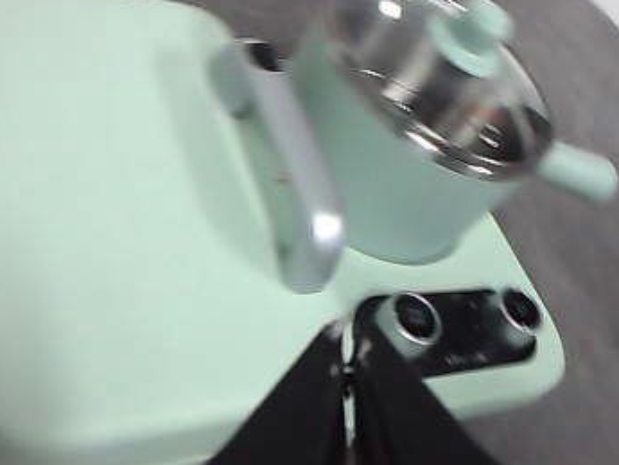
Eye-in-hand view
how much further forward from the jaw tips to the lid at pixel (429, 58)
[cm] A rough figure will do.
Approximately 34cm.
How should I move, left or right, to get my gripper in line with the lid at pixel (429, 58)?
Right.
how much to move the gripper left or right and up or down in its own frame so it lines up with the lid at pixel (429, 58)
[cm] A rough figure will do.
Right 4cm; down 4cm.
